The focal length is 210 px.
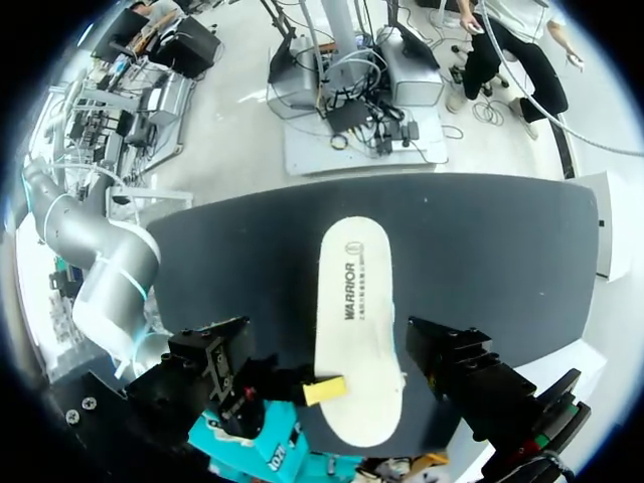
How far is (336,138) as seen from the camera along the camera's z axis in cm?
93.8

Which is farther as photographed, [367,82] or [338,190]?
[367,82]

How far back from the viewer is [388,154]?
0.880m

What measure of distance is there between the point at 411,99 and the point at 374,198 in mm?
838

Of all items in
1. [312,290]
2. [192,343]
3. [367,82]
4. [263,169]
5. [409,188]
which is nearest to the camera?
[192,343]

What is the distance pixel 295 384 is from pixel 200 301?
0.345 metres

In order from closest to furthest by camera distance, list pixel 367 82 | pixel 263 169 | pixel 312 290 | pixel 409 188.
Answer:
pixel 409 188 < pixel 312 290 < pixel 367 82 < pixel 263 169

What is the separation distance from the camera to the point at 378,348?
170 mm

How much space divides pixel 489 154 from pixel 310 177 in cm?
102.5

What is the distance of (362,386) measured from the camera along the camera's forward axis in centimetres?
16.7

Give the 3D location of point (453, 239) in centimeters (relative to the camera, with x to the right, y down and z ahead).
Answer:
(18.7, -1.1, 27.7)

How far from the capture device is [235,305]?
376 mm

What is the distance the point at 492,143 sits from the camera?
0.824 m

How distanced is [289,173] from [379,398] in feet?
3.377

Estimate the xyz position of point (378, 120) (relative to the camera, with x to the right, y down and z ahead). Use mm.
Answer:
(241, -599, 856)

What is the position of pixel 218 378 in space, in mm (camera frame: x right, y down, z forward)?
(-44, 53, 65)

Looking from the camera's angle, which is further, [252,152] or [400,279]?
[252,152]

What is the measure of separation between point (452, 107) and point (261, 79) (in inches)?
48.73

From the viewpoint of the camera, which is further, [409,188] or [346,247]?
[409,188]

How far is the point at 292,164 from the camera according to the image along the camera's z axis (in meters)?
1.009

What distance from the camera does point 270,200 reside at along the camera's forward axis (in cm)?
33.7

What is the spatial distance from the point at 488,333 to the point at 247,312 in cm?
44.9

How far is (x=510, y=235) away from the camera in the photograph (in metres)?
0.251
